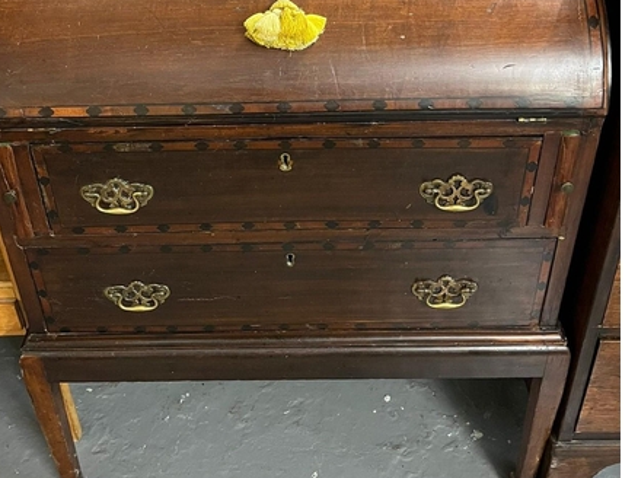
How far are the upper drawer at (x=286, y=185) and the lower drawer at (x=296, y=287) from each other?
0.17 metres
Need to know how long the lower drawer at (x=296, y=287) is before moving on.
0.67 metres
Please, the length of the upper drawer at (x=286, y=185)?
0.61 metres
